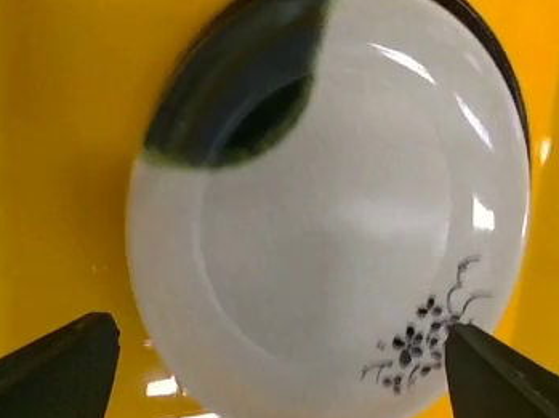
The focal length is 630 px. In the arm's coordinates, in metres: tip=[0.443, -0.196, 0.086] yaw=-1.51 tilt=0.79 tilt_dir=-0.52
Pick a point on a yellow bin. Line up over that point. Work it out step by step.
Yellow bin: at (16, 112)
Where the gripper would land: (201, 279)
Gap right in the picture ≈ -0.046 m
Gap up in the picture ≈ 0.051 m
Picture right, in the arm's axes = (cos(yaw), sin(yaw)) = (cos(-1.51), sin(-1.51)) = (0.061, -0.998)
Picture up, in the arm's axes = (-sin(yaw), cos(yaw)) = (0.998, 0.061)
Move = gap right × picture right + gap up × picture up = -0.046 × (0.061, -0.998) + 0.051 × (0.998, 0.061) = (0.048, 0.049) m
Goal = tip + move = (0.443, -0.196) + (0.048, 0.049) = (0.491, -0.147) m
Length of the move = √(0.048² + 0.049²) = 0.069 m
Lined up before moving (within 0.02 m)? 0.069 ≥ 0.02, so no
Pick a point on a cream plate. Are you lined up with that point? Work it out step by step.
Cream plate: at (325, 210)
Where the gripper would land: (201, 279)
Gap right in the picture ≈ 0.041 m
Gap up in the picture ≈ 0.020 m
Picture right, in the arm's axes = (cos(yaw), sin(yaw)) = (cos(-1.51), sin(-1.51)) = (0.061, -0.998)
Picture up, in the arm's axes = (-sin(yaw), cos(yaw)) = (0.998, 0.061)
Move = gap right × picture right + gap up × picture up = 0.041 × (0.061, -0.998) + 0.020 × (0.998, 0.061) = (0.022, -0.040) m
Goal = tip + move = (0.443, -0.196) + (0.022, -0.040) = (0.465, -0.236) m
Length of the move = √(0.022² + (-0.040)²) = 0.046 m
Lined up (within 0.02 m)? 0.046 ≥ 0.02, so no
